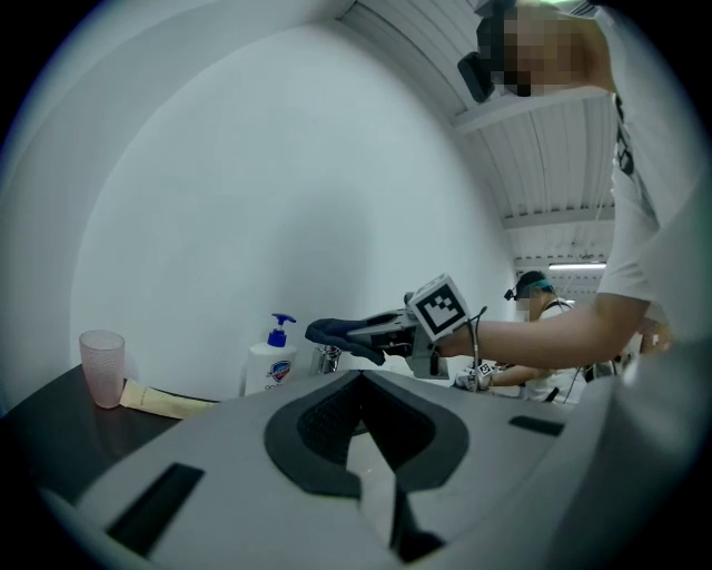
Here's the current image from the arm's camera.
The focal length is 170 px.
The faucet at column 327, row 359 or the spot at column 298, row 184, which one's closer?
The faucet at column 327, row 359.
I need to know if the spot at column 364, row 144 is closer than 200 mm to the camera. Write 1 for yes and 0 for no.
0
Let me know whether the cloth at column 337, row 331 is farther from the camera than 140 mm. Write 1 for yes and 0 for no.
1
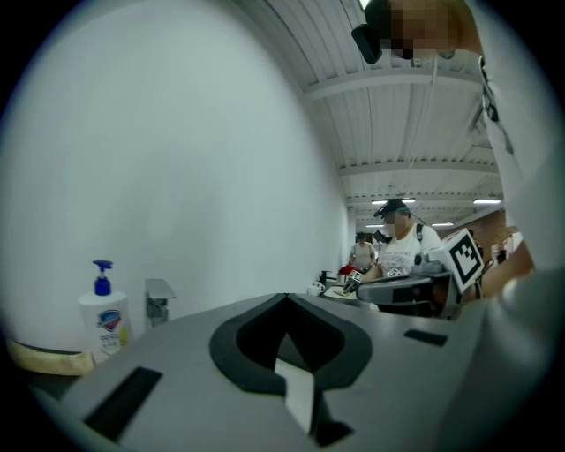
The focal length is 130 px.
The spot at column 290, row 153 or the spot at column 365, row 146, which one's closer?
The spot at column 290, row 153.
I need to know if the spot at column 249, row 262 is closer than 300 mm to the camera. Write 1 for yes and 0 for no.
0
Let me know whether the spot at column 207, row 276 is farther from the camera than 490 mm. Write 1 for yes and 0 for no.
0
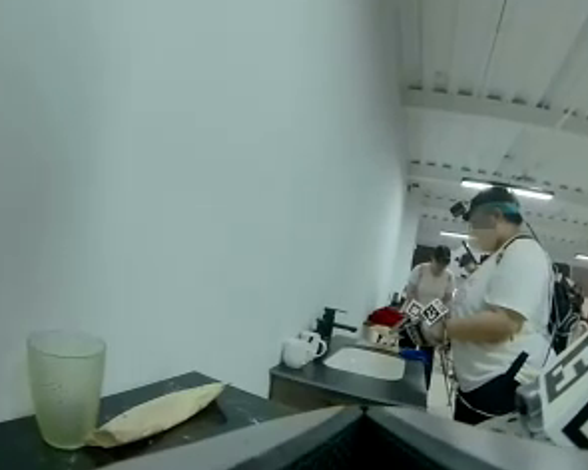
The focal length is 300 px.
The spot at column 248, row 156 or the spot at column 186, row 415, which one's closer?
The spot at column 186, row 415.
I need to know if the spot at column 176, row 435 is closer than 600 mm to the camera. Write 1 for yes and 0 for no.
1
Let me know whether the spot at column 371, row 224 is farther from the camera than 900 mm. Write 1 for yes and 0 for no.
1
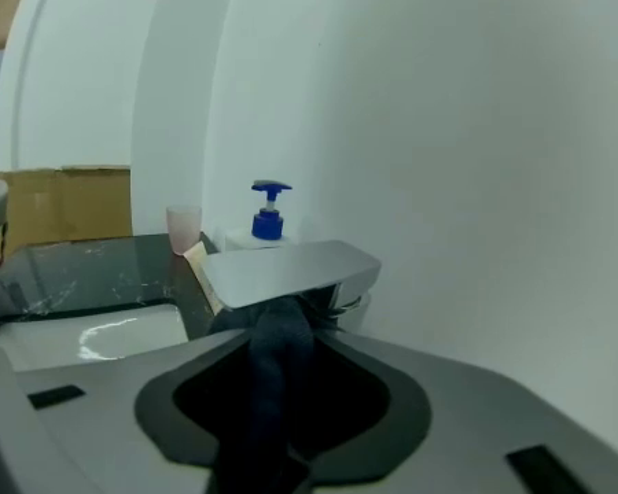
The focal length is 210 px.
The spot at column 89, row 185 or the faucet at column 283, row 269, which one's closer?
The faucet at column 283, row 269.
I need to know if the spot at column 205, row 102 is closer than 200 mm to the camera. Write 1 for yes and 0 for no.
0
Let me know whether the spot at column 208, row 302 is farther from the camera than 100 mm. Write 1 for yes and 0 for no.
1
